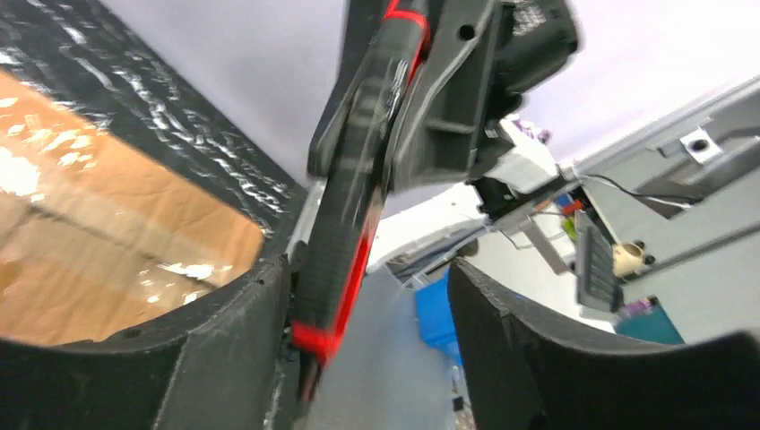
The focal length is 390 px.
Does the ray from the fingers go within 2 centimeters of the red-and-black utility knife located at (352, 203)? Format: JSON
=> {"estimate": false}
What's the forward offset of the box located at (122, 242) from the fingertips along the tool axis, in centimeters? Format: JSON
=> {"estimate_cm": 5.8}
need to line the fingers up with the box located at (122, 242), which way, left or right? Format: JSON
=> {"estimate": "left"}
